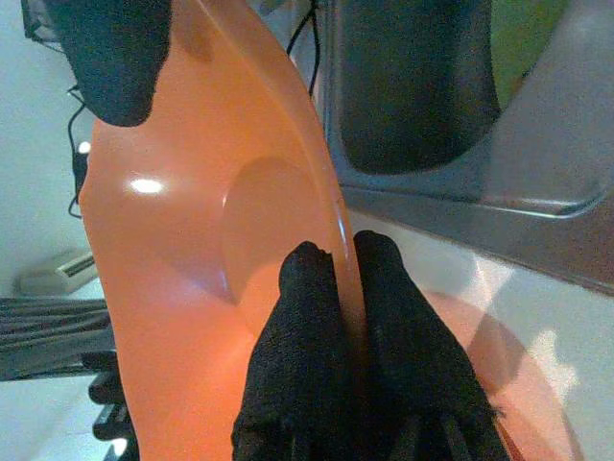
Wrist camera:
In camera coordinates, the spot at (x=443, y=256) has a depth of 20.6 centimetres.
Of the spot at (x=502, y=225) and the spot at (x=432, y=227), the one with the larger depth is the spot at (x=432, y=227).
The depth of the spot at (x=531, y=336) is 14.7 centimetres.
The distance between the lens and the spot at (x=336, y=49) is 45.2 centimetres.
